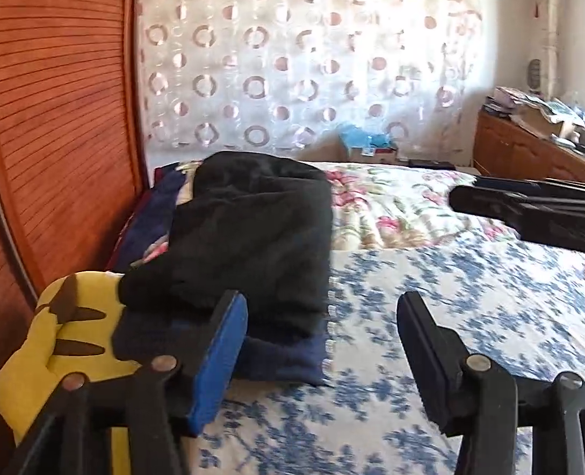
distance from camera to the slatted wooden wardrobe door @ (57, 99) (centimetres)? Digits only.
59.6
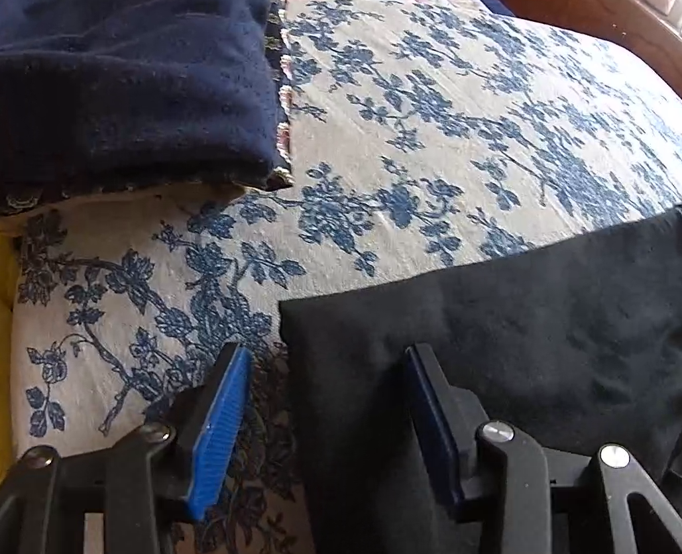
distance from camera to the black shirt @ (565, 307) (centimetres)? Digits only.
15.4
